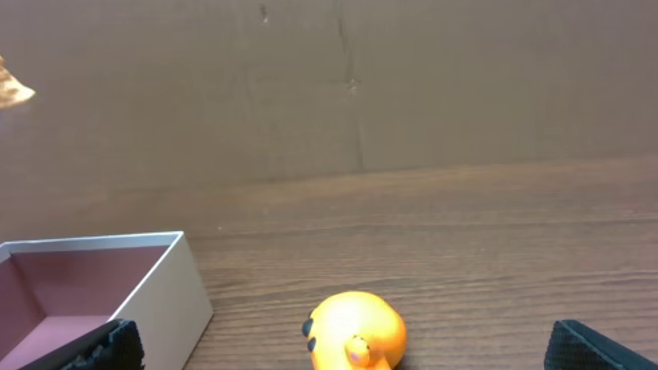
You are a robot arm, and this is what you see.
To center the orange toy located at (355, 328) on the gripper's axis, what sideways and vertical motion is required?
Go 1.1 centimetres to the right and 12.6 centimetres down.

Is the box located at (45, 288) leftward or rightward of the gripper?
Left!

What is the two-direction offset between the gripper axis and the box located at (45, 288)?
Aligning the claw with the box located at (45, 288) in the gripper's frame takes 28.4 centimetres to the left and 18.8 centimetres down.

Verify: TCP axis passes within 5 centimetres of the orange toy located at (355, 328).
No

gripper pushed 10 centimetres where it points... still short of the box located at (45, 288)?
Yes

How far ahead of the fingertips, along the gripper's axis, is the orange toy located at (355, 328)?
Roughly 14.3 centimetres ahead of the tips.

